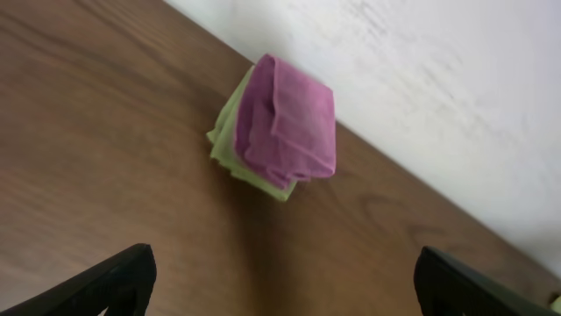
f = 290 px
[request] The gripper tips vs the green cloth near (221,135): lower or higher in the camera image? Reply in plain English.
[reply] In the camera image, the gripper tips appear lower than the green cloth near (221,135).
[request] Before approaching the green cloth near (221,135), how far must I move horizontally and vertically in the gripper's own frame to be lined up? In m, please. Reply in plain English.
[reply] To center the green cloth near (221,135) on the tool axis, the gripper moves 0.075 metres left and 0.057 metres down.
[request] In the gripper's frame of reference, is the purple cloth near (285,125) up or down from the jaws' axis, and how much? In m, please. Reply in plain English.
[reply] The up/down move of the end effector in its own frame that lines it up with the purple cloth near (285,125) is 0.037 metres down.
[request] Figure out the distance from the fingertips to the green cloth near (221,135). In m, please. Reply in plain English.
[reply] From the fingertips, the distance to the green cloth near (221,135) comes to 0.275 metres.
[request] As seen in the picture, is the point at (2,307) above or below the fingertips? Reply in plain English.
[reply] The point at (2,307) appears below the fingertips in the picture.
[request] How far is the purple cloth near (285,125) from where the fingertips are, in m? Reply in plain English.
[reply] Measured from the fingertips, the purple cloth near (285,125) is 0.239 metres away.
